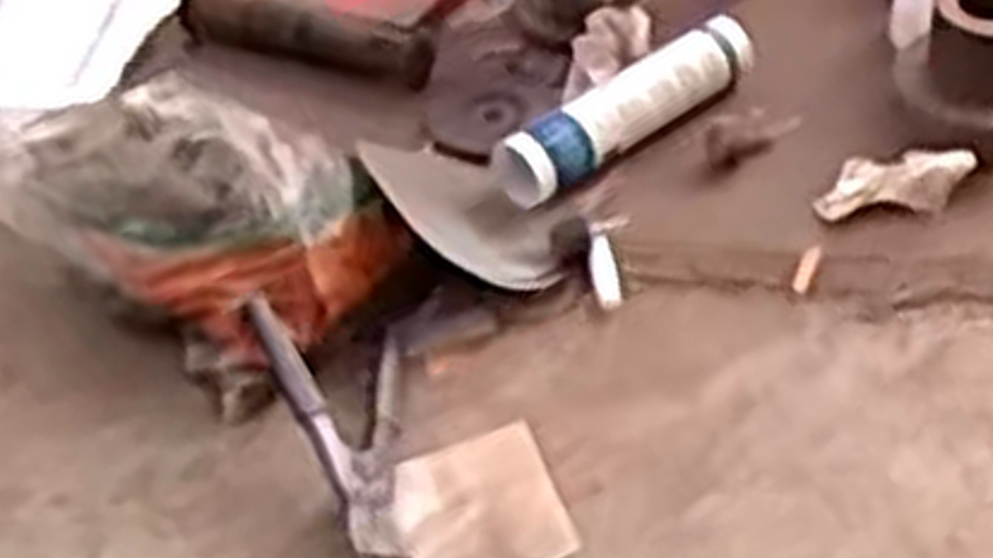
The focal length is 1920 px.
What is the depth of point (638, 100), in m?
1.415
